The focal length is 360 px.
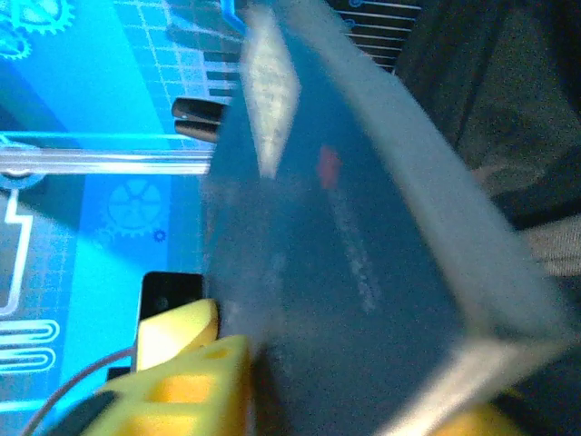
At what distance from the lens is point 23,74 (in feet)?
1.88

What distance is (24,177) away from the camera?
0.79 meters

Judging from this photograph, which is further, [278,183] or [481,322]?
[278,183]

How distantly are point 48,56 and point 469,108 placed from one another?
0.61 metres

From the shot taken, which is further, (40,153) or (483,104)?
(40,153)

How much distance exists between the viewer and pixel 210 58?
0.56 metres

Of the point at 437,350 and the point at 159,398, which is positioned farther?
the point at 159,398

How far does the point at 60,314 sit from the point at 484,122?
2.665ft

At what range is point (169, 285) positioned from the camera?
0.22 m

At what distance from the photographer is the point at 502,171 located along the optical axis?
0.626 feet

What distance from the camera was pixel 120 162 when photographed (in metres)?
0.80

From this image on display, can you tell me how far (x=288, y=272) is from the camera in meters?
0.07

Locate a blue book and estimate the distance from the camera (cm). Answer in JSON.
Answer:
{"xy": [345, 272], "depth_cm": 5.1}

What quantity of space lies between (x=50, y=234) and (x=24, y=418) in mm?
354

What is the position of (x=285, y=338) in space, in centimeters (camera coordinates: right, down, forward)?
(-0.1, 2.3, 7.2)

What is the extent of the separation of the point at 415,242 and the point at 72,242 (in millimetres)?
873

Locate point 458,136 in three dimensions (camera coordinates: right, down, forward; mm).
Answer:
(108, -55, 229)

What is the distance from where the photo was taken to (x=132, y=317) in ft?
2.40
